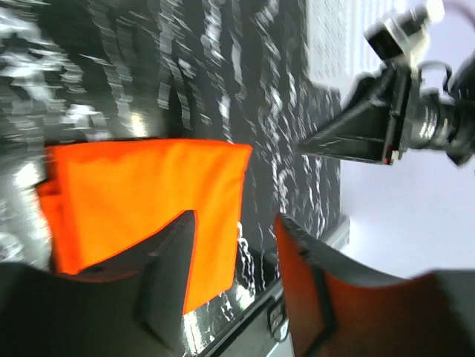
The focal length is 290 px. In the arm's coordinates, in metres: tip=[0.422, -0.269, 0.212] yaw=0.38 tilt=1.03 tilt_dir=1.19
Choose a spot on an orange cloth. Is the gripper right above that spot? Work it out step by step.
Orange cloth: at (111, 193)
Spot straight below the gripper: (95, 178)
Gap right in the image ≈ 0.014 m
Gap up in the image ≈ -0.016 m
Image right, in the arm's axes = (cos(yaw), sin(yaw)) = (cos(0.38), sin(0.38)) = (0.929, 0.371)
Image up, in the arm's axes = (-sin(yaw), cos(yaw)) = (-0.371, 0.929)
Move = gap right × image right + gap up × image up = 0.014 × (0.929, 0.371) + (-0.016) × (-0.371, 0.929) = (0.019, -0.010) m
New position = tip + move = (0.422, -0.269) + (0.019, -0.010) = (0.441, -0.279) m
Length of the move = √(0.019² + (-0.010)²) = 0.021 m
Lined up (within 0.02 m)? 0.021 ≥ 0.02, so no
